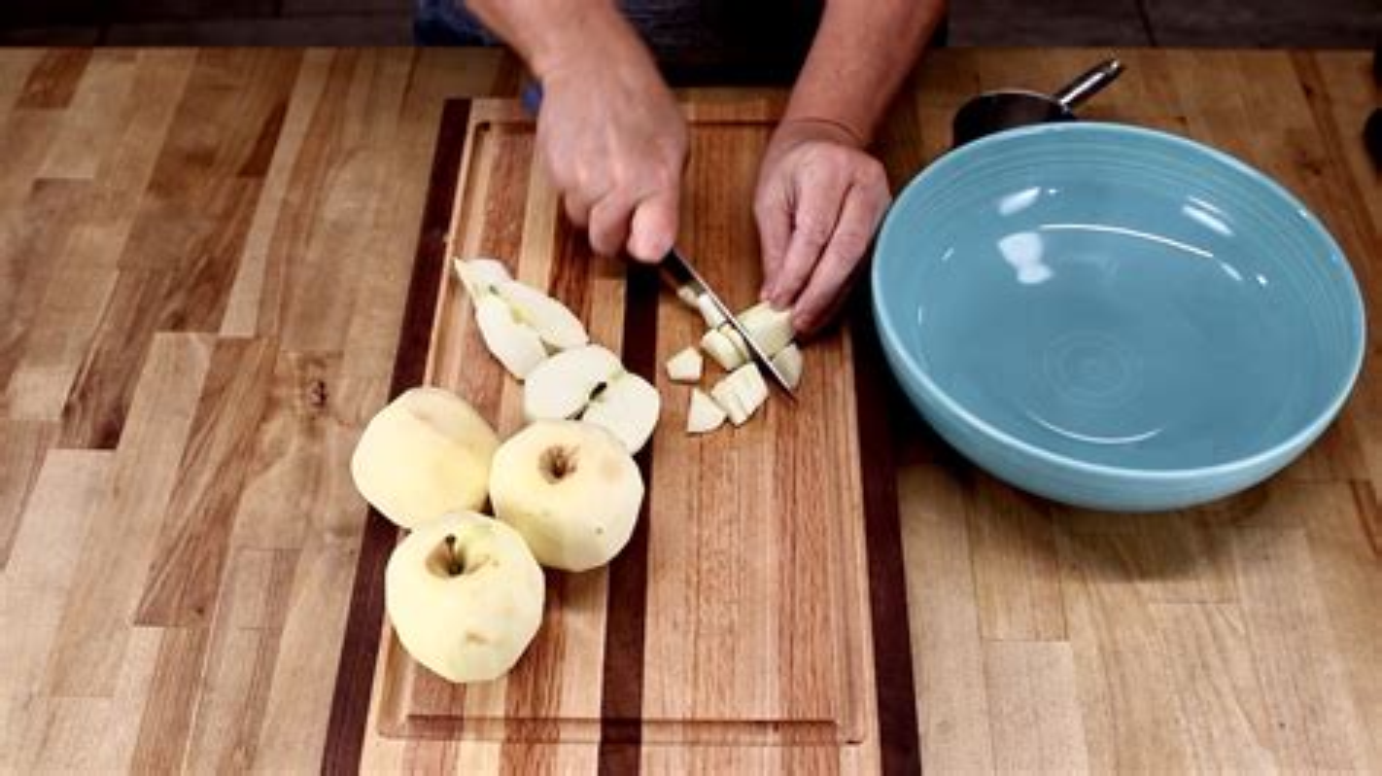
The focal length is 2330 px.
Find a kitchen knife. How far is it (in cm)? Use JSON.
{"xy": [689, 275], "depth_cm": 132.2}
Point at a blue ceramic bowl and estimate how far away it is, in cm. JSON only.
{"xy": [1118, 316], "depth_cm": 131.2}
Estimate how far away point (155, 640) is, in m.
1.217
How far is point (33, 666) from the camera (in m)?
1.210
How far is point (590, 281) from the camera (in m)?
1.332
